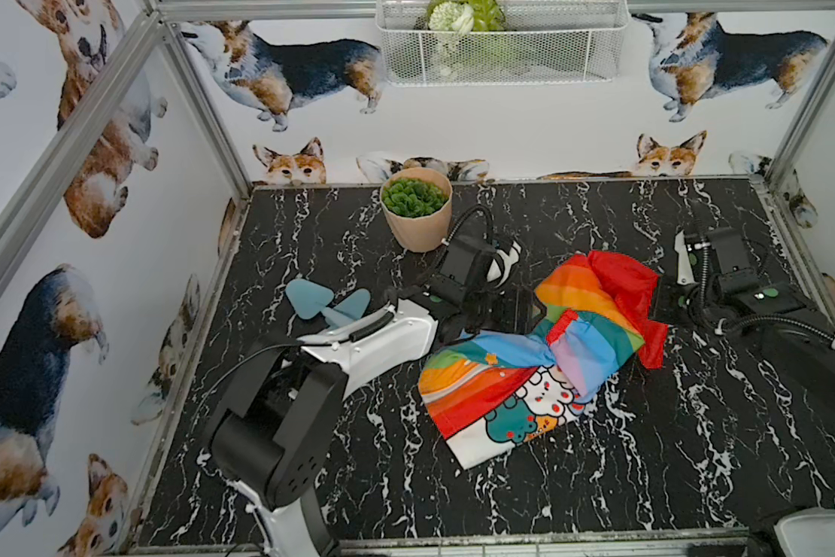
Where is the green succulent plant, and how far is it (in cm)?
(407, 198), 104.0 cm
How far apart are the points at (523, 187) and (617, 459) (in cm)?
59.9
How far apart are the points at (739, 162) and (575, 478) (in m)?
0.801
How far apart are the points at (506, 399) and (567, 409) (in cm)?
9.7
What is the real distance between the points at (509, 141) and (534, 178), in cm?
11.6
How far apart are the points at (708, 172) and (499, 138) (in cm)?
48.9
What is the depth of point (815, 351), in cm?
54.3
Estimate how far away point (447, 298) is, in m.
0.726
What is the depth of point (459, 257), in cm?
72.8
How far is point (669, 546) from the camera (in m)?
0.788
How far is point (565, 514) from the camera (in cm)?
81.2
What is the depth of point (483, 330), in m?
0.810
